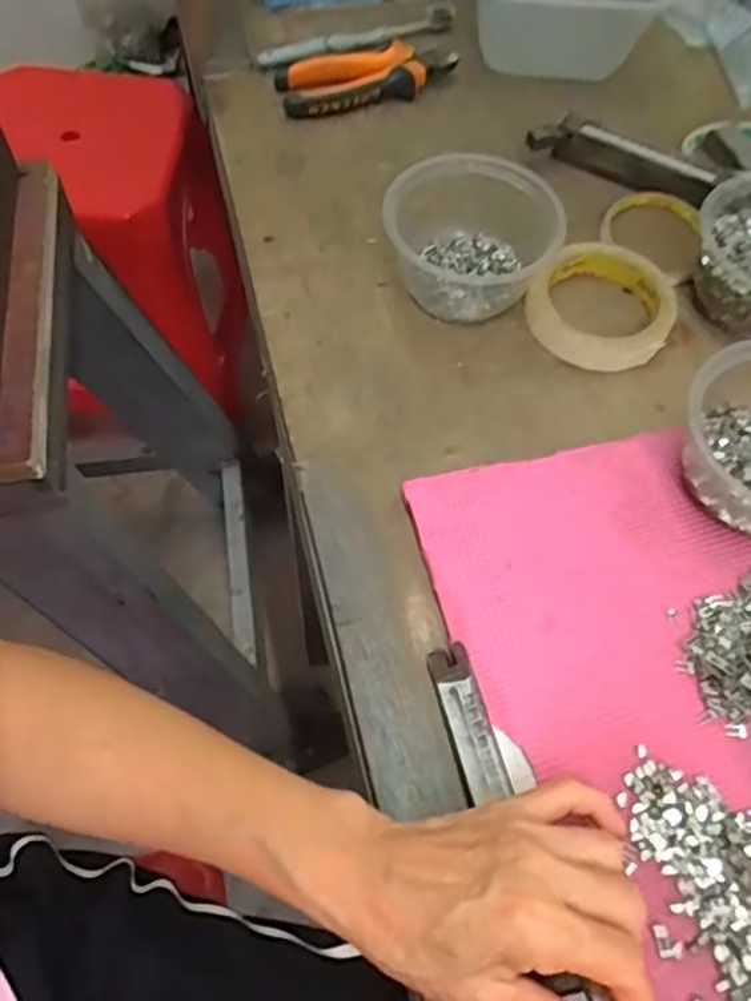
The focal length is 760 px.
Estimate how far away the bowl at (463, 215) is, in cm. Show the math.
Edges: (383, 227), (566, 227)
Real size parallel to the image plane ≈ 12.4 cm
Apparent size = 566 − 383 = 183 px
Distance = focal length × real size ÷ apparent size = 760 × 12.4 ÷ 183 = 51.5 cm
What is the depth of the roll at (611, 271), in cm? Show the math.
Edges: (524, 307), (678, 307)
Real size parallel to the image plane ≈ 10.5 cm
Apparent size = 678 − 524 = 154 px
Distance = focal length × real size ÷ apparent size = 760 × 10.5 ÷ 154 = 51.8 cm
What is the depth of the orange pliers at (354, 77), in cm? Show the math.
Edges: (278, 89), (458, 55)
Real size parallel to the image plane ≈ 15.0 cm
Apparent size = √((458 − 278)² + (89 − 55)²) = 183 px
Distance = focal length × real size ÷ apparent size = 760 × 15.0 ÷ 183 = 62.3 cm
